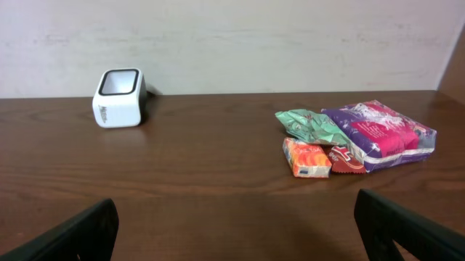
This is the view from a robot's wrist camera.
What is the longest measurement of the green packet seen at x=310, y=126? 10.7 cm
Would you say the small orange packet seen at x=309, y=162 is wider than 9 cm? no
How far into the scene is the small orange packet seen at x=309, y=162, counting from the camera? 33.6 cm
